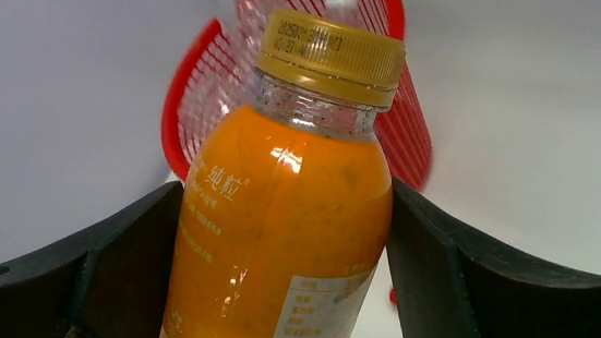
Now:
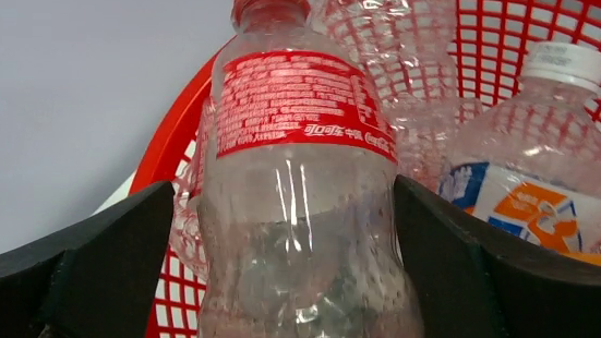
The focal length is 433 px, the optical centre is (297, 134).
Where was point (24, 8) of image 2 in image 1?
[80, 75]
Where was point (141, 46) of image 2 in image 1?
[152, 86]
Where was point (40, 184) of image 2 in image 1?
[108, 192]
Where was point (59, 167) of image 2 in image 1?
[117, 178]
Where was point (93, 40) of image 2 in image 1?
[122, 88]
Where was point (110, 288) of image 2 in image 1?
on the gripper
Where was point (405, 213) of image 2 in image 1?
on the gripper
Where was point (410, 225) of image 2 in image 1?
on the gripper
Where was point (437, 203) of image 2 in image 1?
on the gripper
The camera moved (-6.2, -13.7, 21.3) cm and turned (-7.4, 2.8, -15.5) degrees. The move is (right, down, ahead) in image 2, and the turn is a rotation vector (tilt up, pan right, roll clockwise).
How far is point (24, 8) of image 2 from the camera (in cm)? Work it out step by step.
Match in image 1: (80, 75)
Lens distortion: small
Without the rotation = (80, 75) rotated by (7.4, -2.8, 15.5) degrees = (78, -48)
Parallax in y = -48 - 8 = -56 px
Pixels from centre = -48 - 134 = -182 px
Depth = (focal length * move down - pixels from centre * move ahead) / parallax = (433 * (-13.7) - (-182) * 21.3) / (-56) = (-5932.1 - (-3876.6)) / (-56) = -2055.5 / (-56) = 36.7 cm
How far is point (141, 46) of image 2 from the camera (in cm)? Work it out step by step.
Match in image 1: (152, 86)
Lens distortion: small
Without the rotation = (152, 86) rotated by (7.4, -2.8, 15.5) degrees = (150, -15)
Parallax in y = -15 - 46 = -61 px
Pixels from centre = -15 - 134 = -149 px
Depth = (focal length * move down - pixels from centre * move ahead) / parallax = (433 * (-13.7) - (-149) * 21.3) / (-61) = (-5932.1 - (-3173.7)) / (-61) = -2758.4 / (-61) = 45.2 cm
